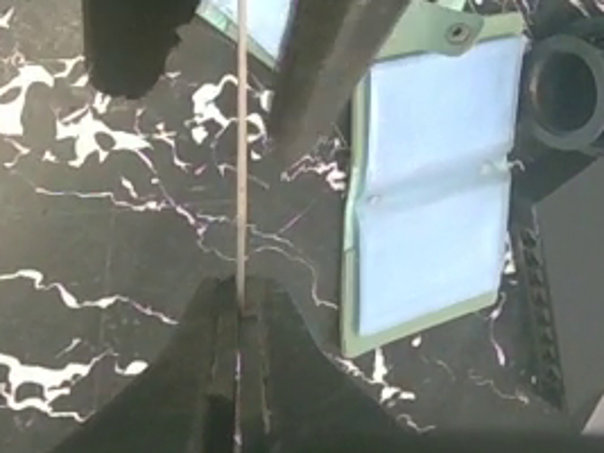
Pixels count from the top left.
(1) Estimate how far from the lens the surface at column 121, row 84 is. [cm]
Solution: Approx. 15.3 cm.
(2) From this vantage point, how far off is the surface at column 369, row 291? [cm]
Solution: Approx. 47.6 cm.
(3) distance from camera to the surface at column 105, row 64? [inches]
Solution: Approx. 5.9 in.
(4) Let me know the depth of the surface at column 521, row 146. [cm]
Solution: Approx. 50.3 cm.
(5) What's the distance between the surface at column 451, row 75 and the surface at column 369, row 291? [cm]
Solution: Approx. 10.9 cm.
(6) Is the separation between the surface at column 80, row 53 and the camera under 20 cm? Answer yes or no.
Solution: No.
